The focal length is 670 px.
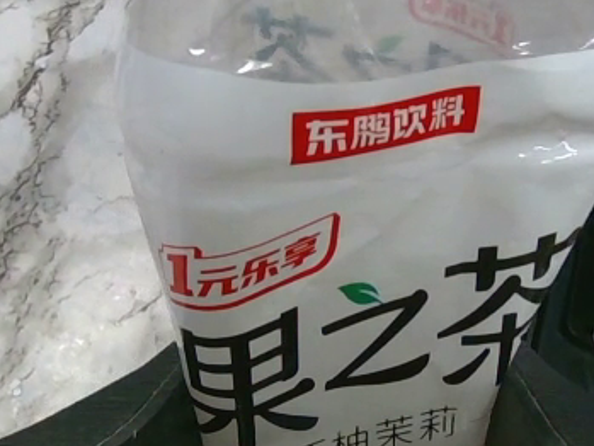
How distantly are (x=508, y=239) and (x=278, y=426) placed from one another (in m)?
0.047

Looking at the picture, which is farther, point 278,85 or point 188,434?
point 188,434

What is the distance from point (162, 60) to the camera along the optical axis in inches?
2.95

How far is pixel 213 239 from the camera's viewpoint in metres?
0.084

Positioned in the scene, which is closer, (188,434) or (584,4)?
(584,4)

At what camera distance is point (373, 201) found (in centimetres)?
8.6

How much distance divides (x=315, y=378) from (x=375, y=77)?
0.047m

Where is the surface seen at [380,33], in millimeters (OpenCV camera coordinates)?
(10, -22, 78)

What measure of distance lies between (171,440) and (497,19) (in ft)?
0.246

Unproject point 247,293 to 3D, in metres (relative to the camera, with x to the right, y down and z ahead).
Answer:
(-0.006, 0.009, 0.089)

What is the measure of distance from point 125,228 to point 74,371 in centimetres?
7.7

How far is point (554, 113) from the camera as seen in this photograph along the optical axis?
0.083 metres

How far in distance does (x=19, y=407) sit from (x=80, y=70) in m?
0.187

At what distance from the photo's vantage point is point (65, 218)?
34.4cm

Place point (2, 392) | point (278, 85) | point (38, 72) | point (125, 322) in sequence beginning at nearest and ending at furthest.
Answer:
point (278, 85) < point (2, 392) < point (125, 322) < point (38, 72)

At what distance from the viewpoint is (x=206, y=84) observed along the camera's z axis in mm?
74

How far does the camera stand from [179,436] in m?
0.106

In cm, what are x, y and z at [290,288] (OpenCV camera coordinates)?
(-0.1, 0.9, 9.0)

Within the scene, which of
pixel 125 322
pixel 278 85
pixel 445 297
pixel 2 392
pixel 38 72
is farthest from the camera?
pixel 38 72

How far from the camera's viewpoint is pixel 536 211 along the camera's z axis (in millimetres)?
89

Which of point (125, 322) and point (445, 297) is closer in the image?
point (445, 297)

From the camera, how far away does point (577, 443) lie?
74 mm
